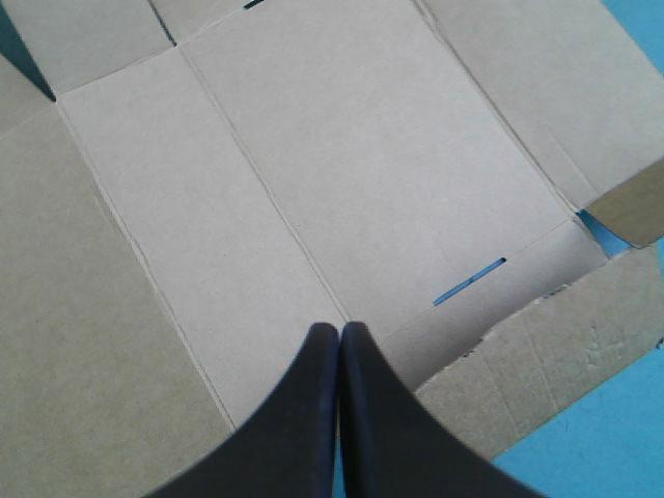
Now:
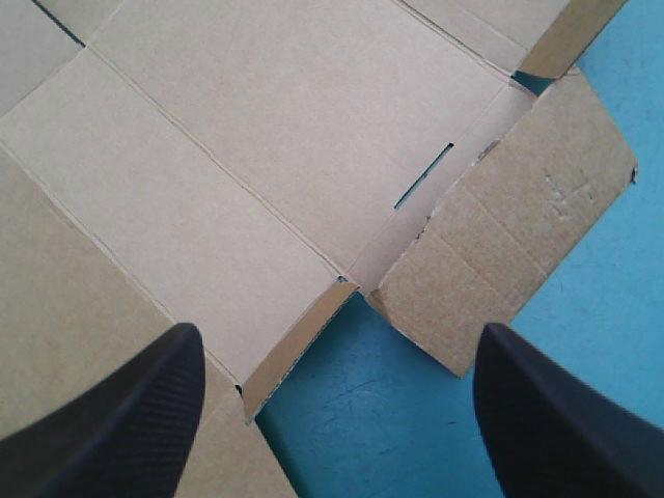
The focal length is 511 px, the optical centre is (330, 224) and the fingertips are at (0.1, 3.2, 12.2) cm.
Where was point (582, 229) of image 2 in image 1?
[602, 379]
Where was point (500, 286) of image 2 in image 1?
[516, 414]
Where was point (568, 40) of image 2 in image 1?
[650, 209]
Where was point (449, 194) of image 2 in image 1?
[507, 323]
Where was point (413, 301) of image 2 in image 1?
[439, 412]
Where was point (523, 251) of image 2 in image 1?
[547, 388]
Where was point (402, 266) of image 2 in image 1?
[442, 378]
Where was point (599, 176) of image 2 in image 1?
[634, 337]
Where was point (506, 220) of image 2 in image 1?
[545, 358]
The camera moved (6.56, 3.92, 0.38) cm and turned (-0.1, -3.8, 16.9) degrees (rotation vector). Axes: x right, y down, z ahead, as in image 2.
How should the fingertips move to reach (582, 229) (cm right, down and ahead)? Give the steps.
Match in image 1: (602, 379)
Lens distortion: small
Corrected for the turn = (602, 379) rotated by (0.1, 3.8, -16.9) degrees = (682, 290)
Disparity in x = 682 - 582 = 100 px
Pixels from centre = 682 - 330 = 352 px
Depth = (focal length * move right - pixels from centre * move ahead) / disparity = (511 * 6.56 - 352 * 0.38) / 100 = (3352.16 - 133.76) / 100 = 3218.4 / 100 = 32.2 cm
Right of the camera: about 15.7 cm
Down from the camera: about 0.3 cm
From the fingertips = (right, down, depth) - fingertips = (15.7, 0.3, 32.2) - (0.1, 3.2, 12.2) = (15.6, -2.9, 20.0) cm
If I closed now, would that point be between the fingertips? no
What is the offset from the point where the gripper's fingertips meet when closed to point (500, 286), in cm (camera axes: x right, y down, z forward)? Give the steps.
Match in image 1: (516, 414)
Lens distortion: small
Corrected for the turn = (516, 414) rotated by (0.1, 3.8, -16.9) degrees = (604, 350)
Disparity in x = 604 - 500 = 104 px
Pixels from centre = 604 - 330 = 274 px
Depth = (focal length * move right - pixels from centre * move ahead) / disparity = (511 * 6.56 - 274 * 0.38) / 104 = (3352.16 - 104.12) / 104 = 3248.04 / 104 = 31.2 cm
Right of the camera = (x - centre x) * depth / focal length = (500 - 330) * 31.2 / 511 = 10.4 cm
Down from the camera = (y - centre y) * depth / focal length = (286 - 224) * 31.2 / 511 = 3.8 cm
From the fingertips = (right, down, depth) - fingertips = (10.4, 3.8, 31.2) - (0.1, 3.2, 12.2) = (10.3, 0.6, 19.0) cm
If I closed now, would that point be between the fingertips? no
